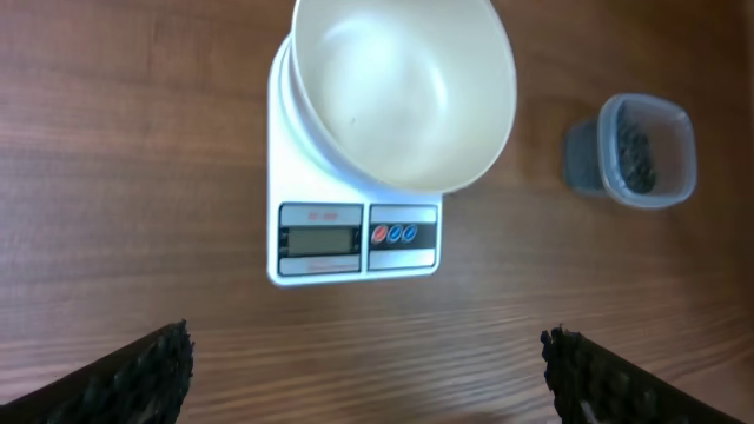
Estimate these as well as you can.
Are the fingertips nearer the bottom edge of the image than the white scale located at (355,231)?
Yes.

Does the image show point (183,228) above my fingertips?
Yes.

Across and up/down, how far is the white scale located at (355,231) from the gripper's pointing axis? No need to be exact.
1 inch to the left and 3 inches down.

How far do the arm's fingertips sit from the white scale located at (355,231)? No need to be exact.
8 inches.

